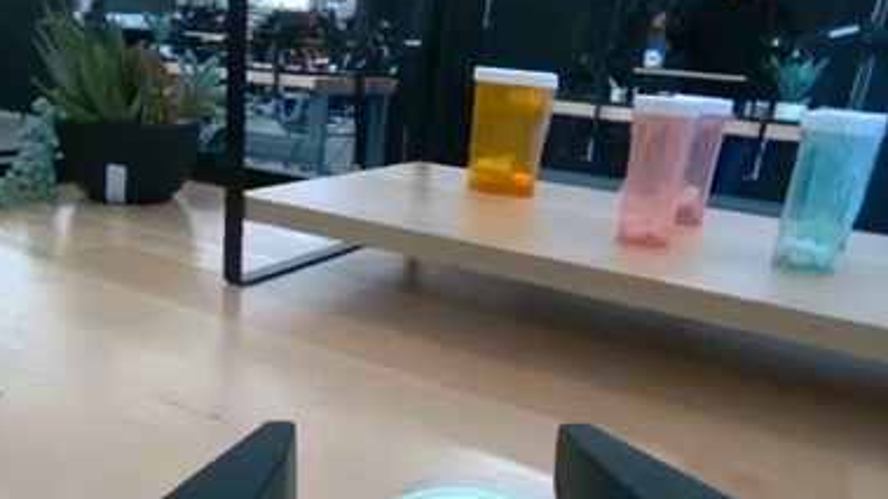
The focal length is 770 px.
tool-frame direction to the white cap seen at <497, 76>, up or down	up
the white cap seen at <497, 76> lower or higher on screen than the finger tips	higher
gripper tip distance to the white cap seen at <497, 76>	0.355 metres
